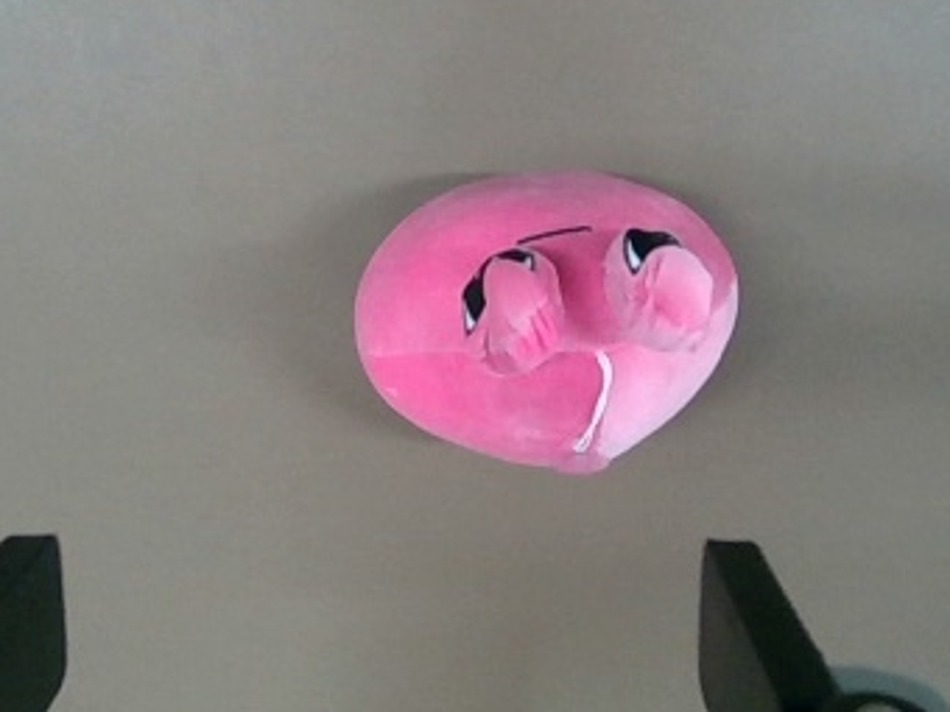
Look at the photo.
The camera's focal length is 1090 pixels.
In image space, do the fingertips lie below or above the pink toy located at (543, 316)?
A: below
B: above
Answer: A
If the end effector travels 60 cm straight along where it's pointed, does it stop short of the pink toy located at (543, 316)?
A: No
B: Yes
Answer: A
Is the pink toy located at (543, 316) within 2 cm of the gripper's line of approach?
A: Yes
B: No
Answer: B
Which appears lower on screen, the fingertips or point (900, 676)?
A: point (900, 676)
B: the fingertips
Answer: A
